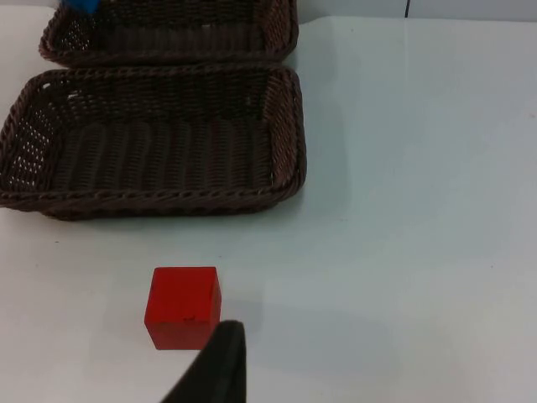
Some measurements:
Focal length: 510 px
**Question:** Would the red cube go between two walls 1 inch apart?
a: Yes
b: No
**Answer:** b

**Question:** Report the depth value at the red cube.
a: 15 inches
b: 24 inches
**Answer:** a

